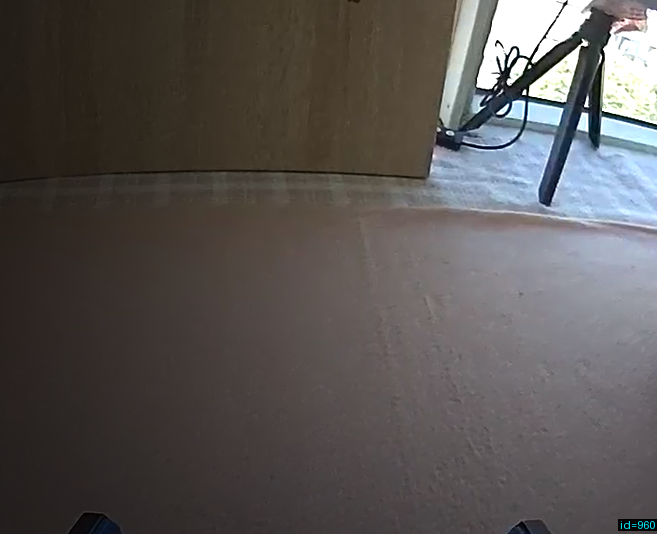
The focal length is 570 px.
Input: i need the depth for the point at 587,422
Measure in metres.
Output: 0.327 m
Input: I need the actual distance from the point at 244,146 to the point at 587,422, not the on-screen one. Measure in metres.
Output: 0.328 m
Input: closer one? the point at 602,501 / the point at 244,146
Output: The point at 602,501
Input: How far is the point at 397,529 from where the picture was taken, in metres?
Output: 0.261 m
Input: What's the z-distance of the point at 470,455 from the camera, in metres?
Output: 0.299 m
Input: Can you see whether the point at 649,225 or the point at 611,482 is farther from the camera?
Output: The point at 649,225
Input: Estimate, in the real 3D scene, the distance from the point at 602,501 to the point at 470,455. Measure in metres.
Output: 0.086 m
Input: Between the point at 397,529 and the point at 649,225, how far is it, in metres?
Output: 0.429 m
